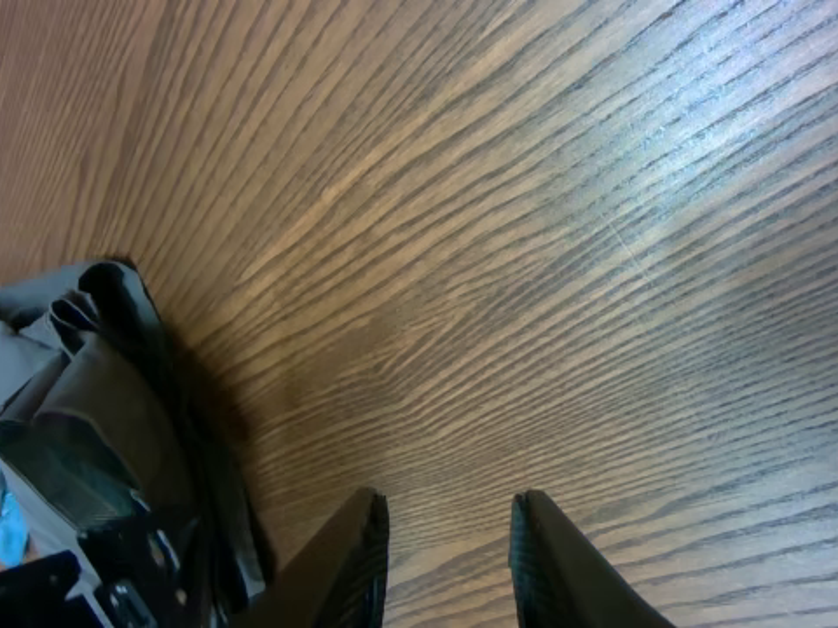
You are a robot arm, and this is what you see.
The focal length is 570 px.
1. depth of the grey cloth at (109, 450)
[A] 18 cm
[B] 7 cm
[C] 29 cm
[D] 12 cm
[C]
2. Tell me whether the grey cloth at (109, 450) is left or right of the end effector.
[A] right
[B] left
[B]
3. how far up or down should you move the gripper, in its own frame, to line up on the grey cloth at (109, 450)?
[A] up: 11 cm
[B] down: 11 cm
[B]
